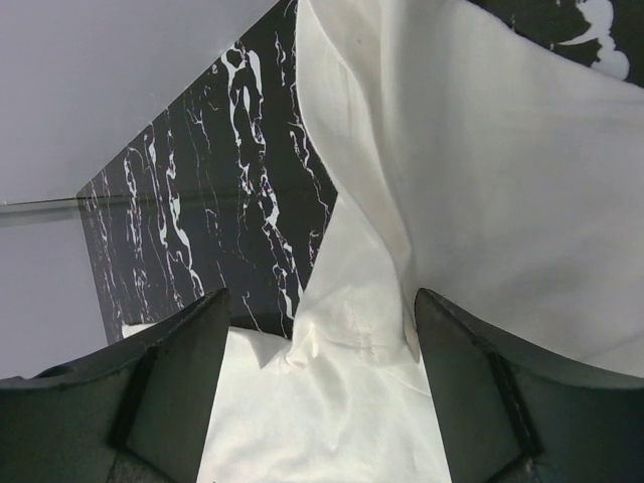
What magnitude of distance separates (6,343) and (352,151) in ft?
2.201

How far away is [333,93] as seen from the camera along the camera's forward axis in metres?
0.145

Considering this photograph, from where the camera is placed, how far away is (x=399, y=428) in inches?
7.31

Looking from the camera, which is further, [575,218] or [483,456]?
[575,218]

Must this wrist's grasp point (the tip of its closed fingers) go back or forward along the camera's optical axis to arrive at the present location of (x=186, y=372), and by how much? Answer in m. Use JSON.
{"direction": "back", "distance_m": 0.047}

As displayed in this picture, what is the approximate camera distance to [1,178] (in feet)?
1.430

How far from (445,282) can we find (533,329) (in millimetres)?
34

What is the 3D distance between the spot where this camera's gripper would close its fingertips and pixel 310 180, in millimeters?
77

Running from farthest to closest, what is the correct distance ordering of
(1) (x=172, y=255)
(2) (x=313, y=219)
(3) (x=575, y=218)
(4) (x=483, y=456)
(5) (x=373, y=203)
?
(1) (x=172, y=255)
(2) (x=313, y=219)
(5) (x=373, y=203)
(3) (x=575, y=218)
(4) (x=483, y=456)

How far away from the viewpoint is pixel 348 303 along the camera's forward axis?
15.7 cm

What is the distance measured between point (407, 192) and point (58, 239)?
664mm

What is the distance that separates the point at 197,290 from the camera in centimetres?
33.2

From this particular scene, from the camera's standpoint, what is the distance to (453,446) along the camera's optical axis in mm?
106

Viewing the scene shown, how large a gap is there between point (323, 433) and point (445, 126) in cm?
18.3

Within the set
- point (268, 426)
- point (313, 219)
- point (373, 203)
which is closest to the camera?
point (373, 203)

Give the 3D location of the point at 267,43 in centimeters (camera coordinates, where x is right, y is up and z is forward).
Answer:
(-3.2, 11.0, 21.2)

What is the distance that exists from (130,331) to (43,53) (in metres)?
0.367

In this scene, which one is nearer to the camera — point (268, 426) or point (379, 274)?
point (379, 274)

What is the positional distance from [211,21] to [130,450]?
0.211m

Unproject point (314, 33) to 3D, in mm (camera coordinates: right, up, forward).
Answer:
(-4, 79, 145)

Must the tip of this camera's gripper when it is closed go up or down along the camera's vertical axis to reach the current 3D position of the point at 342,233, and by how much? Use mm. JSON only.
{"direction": "up", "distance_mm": 25}

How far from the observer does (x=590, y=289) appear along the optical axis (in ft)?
0.392

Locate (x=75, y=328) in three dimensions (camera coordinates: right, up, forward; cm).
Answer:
(-40.6, -13.4, 63.4)

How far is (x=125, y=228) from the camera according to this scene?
1.486 feet

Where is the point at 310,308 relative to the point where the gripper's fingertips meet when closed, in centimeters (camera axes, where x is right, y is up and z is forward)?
(-0.5, -0.8, 2.1)

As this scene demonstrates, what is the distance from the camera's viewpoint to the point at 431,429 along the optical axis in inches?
6.77

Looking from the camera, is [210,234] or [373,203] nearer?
[373,203]
